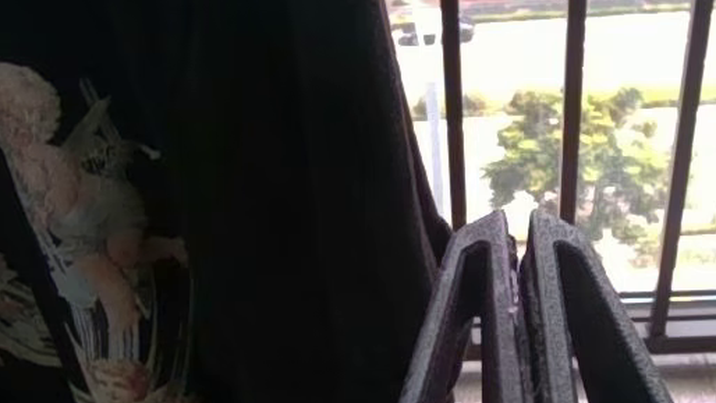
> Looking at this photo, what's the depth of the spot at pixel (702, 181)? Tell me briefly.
Maybe 1059 millimetres.
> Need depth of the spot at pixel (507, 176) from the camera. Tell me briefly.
Estimated at 1076 millimetres.
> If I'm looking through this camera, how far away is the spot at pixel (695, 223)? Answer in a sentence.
It's roughly 1099 millimetres from the lens.
